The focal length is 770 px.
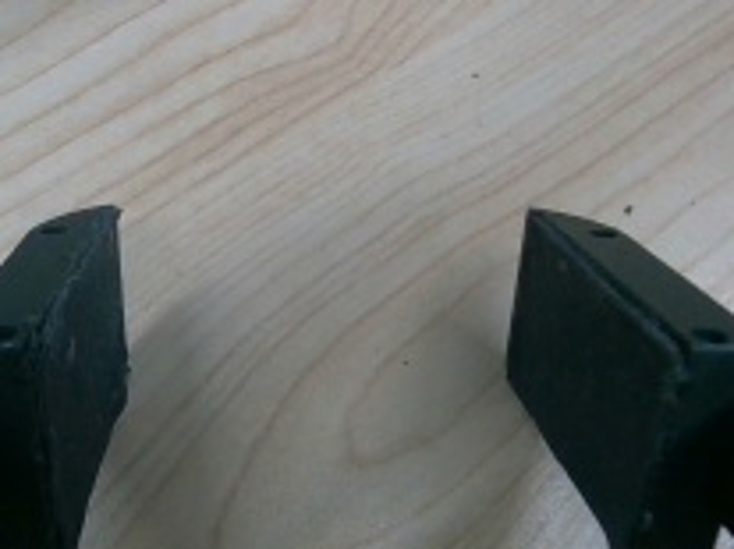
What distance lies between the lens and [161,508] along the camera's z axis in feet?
0.31

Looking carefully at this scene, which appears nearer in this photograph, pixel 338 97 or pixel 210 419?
pixel 210 419

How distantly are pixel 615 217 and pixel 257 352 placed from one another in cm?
6.0

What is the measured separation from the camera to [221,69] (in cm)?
12.9

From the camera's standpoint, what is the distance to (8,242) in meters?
0.11

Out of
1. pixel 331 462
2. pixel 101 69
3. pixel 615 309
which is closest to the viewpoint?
pixel 615 309

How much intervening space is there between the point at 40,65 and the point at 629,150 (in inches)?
3.89

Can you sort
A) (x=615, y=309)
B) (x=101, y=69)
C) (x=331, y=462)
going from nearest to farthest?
(x=615, y=309)
(x=331, y=462)
(x=101, y=69)

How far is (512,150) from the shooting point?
129 mm

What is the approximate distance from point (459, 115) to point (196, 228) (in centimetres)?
4.8

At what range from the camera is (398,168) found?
0.12 m

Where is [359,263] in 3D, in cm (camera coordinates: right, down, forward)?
(-0.1, -0.2, 11.6)

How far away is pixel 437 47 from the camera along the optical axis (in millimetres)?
137

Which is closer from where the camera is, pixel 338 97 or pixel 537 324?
pixel 537 324

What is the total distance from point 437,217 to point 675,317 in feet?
0.17

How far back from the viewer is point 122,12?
132mm

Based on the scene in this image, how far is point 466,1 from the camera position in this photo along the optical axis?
143 mm

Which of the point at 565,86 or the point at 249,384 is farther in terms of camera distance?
the point at 565,86

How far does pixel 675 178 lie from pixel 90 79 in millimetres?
97

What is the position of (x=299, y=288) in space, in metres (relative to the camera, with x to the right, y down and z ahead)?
(-0.010, 0.002, 0.113)

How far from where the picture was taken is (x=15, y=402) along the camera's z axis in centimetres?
6.5

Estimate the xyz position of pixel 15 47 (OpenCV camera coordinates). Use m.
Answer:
(-0.060, -0.039, 0.126)
